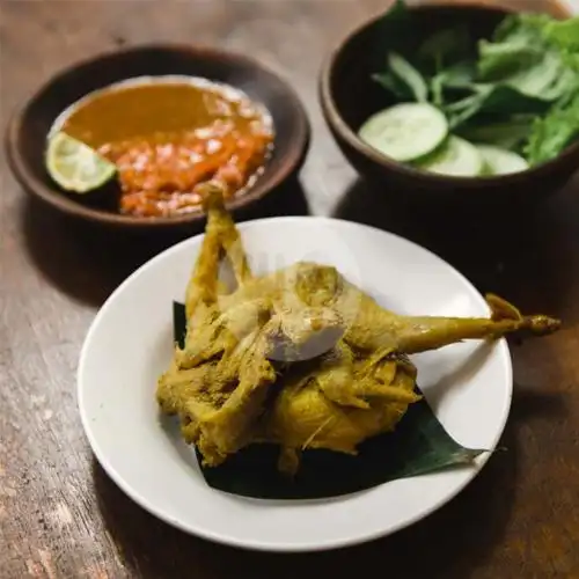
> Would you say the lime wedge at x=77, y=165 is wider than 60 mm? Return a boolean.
false
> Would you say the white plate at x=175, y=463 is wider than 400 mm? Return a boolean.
false
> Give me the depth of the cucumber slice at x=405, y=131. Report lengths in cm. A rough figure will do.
71
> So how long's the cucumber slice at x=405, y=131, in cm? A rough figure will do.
4
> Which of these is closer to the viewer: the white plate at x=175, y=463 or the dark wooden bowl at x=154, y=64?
white plate
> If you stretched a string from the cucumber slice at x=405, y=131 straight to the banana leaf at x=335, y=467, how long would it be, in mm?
198
